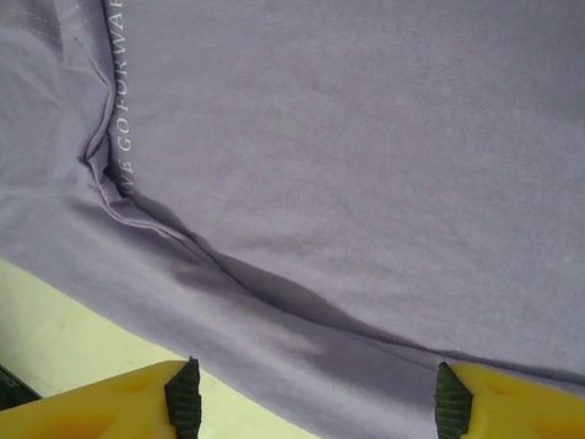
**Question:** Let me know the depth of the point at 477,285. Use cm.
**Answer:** ~16.1 centimeters

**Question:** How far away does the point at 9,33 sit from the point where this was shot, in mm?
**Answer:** ~248 millimeters

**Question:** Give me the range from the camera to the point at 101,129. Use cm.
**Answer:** ~23.9 centimeters

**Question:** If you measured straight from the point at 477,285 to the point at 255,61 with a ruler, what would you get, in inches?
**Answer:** ~4.4 inches

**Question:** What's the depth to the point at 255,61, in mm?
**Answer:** ~179 millimeters

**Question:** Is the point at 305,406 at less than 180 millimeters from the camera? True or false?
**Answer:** false

